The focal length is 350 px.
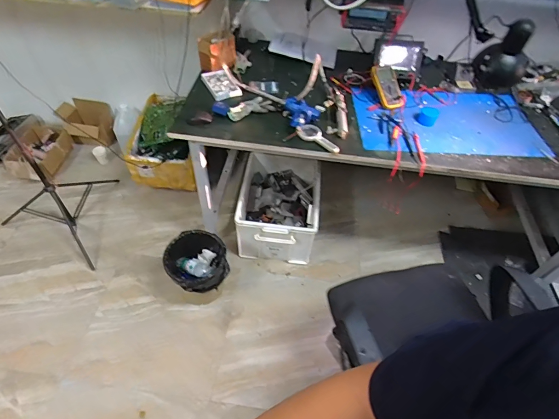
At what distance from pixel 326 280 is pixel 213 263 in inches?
23.24

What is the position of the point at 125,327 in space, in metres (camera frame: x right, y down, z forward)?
(-0.688, 0.528, 1.557)

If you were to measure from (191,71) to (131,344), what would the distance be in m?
1.203

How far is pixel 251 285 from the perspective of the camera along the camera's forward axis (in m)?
1.708

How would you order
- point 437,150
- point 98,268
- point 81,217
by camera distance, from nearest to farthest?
point 437,150
point 98,268
point 81,217

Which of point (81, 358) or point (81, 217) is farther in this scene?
point (81, 217)

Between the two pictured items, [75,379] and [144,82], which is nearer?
[75,379]

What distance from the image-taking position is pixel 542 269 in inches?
68.21

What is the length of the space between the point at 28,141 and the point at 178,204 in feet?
3.299

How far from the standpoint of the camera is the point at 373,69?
139.9 cm

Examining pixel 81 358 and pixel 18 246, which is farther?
pixel 18 246

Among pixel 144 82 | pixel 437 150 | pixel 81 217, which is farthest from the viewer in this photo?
pixel 144 82

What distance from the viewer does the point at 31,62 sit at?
2.101m

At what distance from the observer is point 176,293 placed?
166.6 cm

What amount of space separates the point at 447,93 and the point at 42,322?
201.9cm

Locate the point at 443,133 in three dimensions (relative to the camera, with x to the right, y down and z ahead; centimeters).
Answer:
(61.9, -28.8, 132.0)

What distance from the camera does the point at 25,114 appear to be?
231.9cm

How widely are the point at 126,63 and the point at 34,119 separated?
74.2 centimetres

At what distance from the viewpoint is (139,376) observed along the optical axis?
1.448 m

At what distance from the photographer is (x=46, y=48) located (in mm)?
2084

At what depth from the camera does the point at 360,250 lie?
74.03 inches

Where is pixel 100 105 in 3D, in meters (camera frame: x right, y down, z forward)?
(-1.115, -0.646, 2.175)

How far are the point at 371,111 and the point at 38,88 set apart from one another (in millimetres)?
2061
